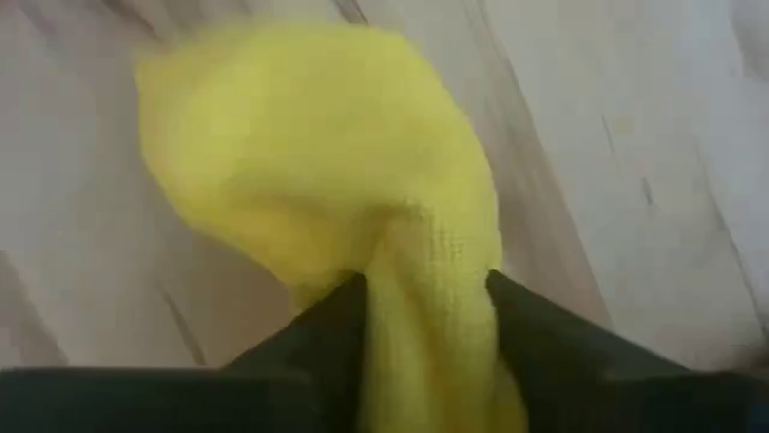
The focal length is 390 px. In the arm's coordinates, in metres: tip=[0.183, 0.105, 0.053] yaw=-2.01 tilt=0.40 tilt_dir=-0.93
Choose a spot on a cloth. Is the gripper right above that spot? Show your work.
Cloth: at (311, 156)
Where the gripper would land: (424, 284)
Gap right in the picture ≈ -0.031 m
Gap up in the picture ≈ 0.036 m
Picture right, in the arm's axes = (cos(yaw), sin(yaw)) = (cos(-2.01), sin(-2.01)) = (-0.425, -0.905)
Picture up, in the arm's axes = (-sin(yaw), cos(yaw)) = (0.905, -0.425)
Move = gap right * picture right + gap up * picture up = -0.031 * (-0.425, -0.905) + 0.036 * (0.905, -0.425) = (0.046, 0.013) m
Goal = tip + move = (0.183, 0.105) + (0.046, 0.013) = (0.229, 0.118) m
Distance to move = sqrt(0.046^2 + 0.013^2) = 0.048 m
Lined up (within 0.02 m)? 0.048 >= 0.02, so no
